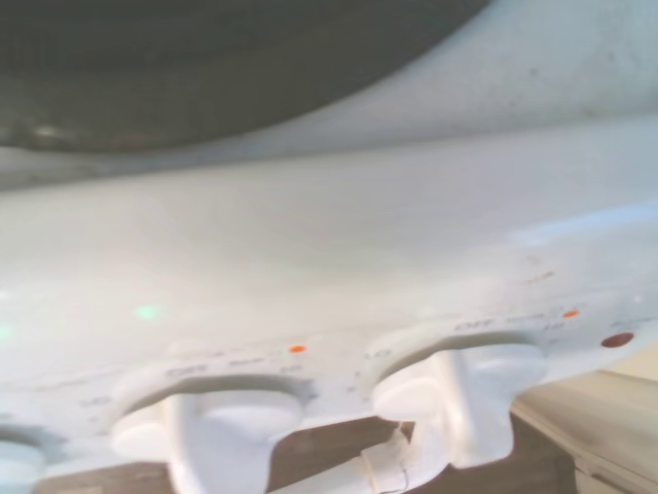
Input: Estimate the camera's range to the surface at column 541, row 261. [millimetres] A rough figure will do. Answer in JSON.
Output: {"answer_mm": 134}
Input: The surface at column 108, row 197 to the small red light at column 617, row 339, how far? [millimetres] A rough figure will do. Answer in JSON.
Output: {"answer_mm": 147}
Input: How far does the surface at column 559, row 42 lie from the point of view of this shot? [millimetres] A rough figure will do. Answer in JSON.
Output: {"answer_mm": 135}
Input: Depth to the surface at column 404, row 162, please. [millimetres] A rough figure will do. Answer in JSON.
Output: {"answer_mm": 123}
Input: Taking depth into account, what's the distance between the surface at column 541, row 261 and the surface at column 211, row 81? [millimetres] A rough figure will do. Answer in JSON.
Output: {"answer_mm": 79}
Input: Could you work out the distance between the surface at column 275, row 115 and the surface at column 628, row 267? [millimetres] A rough figure will do. Answer in JSON.
Output: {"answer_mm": 88}
Input: How far does the camera sit from the surface at column 108, row 197? [millimetres] A rough figure will do. Answer in JSON.
Output: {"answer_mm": 115}
Input: Compute the depth of the surface at column 628, row 267 in camera coordinates. [millimetres] A rough figure will do. Answer in JSON.
Output: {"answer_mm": 144}
